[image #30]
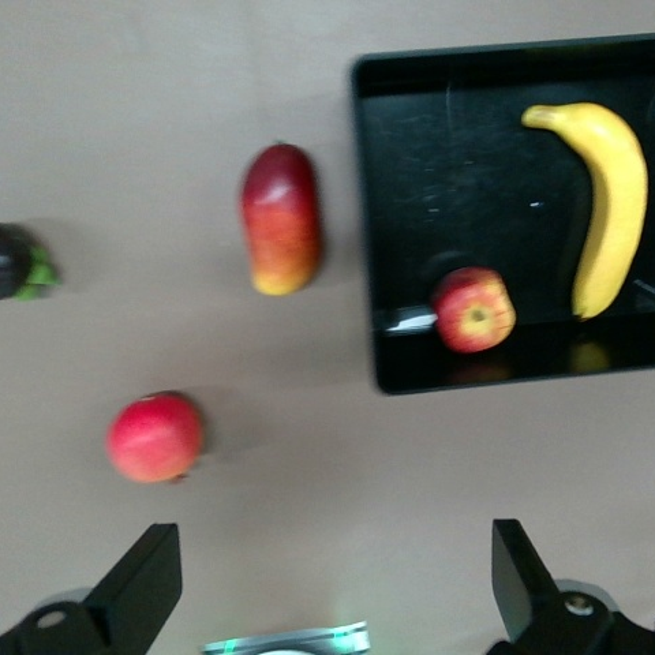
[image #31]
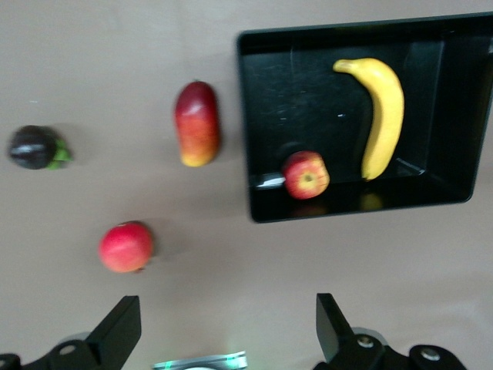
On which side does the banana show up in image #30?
right
